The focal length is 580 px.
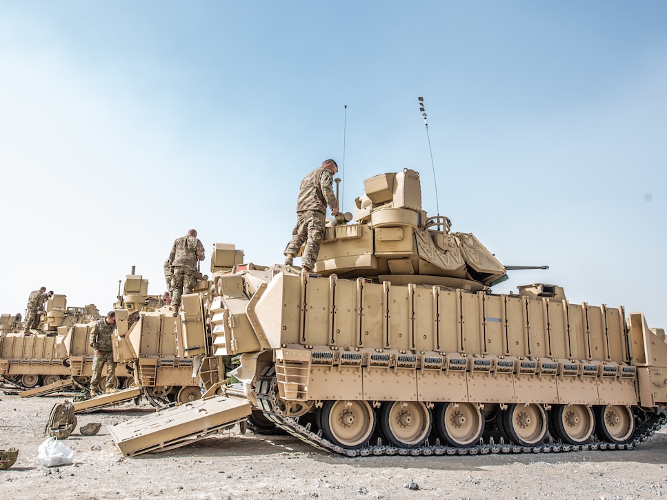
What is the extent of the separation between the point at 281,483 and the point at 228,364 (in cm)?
573

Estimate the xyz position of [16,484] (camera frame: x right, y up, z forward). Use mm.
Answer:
(-3827, -2830, 6914)

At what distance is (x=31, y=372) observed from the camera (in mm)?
26468

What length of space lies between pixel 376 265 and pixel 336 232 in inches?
41.9

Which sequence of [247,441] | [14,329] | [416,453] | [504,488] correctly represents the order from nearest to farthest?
1. [504,488]
2. [416,453]
3. [247,441]
4. [14,329]

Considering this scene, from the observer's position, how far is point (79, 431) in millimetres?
11975

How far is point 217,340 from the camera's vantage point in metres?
11.3

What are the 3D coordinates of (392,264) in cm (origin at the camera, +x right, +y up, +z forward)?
(121, -30, 1191)

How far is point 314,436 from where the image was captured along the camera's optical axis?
916cm

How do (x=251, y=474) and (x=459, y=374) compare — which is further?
(x=459, y=374)

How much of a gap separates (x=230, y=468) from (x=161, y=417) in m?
2.81

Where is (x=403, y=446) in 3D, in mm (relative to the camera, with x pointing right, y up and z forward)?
(1203, -3366, 9870)

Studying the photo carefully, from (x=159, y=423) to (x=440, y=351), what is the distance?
5131mm

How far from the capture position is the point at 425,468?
8.66 meters

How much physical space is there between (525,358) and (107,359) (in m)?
12.4

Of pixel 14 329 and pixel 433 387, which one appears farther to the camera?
pixel 14 329

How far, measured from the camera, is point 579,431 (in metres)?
11.9

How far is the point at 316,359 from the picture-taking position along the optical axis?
30.8 feet

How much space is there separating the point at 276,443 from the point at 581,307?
7.12 m

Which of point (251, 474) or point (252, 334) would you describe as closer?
point (251, 474)

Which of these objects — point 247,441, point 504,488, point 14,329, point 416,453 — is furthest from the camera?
point 14,329

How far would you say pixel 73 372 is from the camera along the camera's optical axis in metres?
22.7

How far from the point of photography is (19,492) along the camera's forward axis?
6483 millimetres
